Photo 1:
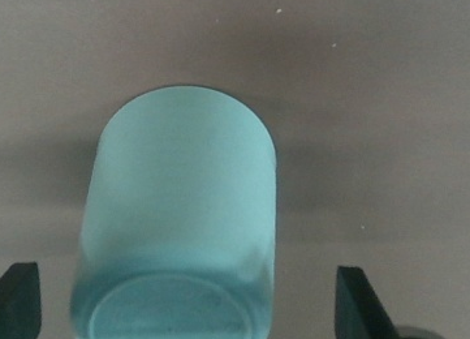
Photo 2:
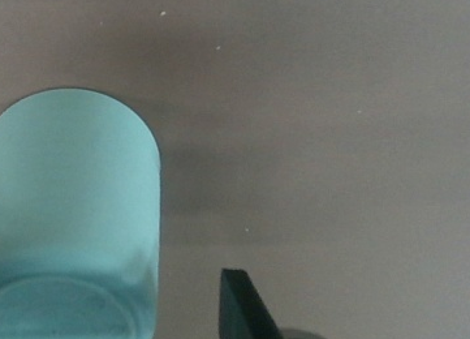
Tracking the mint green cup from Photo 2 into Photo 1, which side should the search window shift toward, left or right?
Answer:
right
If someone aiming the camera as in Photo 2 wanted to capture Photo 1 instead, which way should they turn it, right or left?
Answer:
left
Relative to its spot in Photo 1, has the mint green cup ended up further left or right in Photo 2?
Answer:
left
